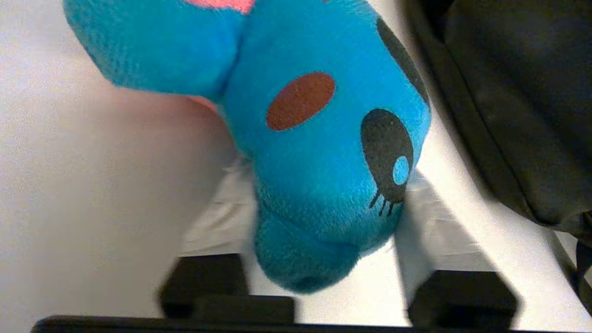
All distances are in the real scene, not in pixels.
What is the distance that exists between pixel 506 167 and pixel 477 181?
2.8 centimetres

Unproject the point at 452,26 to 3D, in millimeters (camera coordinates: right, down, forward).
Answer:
(147, -138, 285)

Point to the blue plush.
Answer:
(319, 153)

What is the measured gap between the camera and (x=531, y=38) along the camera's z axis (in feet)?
0.864

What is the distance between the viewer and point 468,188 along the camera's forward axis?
262 mm

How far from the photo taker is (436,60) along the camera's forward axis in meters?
0.288

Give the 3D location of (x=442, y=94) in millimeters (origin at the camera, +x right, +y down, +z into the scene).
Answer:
(141, -74, 293)

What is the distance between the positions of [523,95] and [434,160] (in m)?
0.092

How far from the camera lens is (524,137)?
24.4cm

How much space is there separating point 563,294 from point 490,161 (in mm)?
138

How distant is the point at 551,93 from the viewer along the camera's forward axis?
247 mm

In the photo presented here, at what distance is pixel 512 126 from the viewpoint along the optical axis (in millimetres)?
249

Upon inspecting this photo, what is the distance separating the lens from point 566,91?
244mm

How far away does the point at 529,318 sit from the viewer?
8.93 inches

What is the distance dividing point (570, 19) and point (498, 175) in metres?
0.145
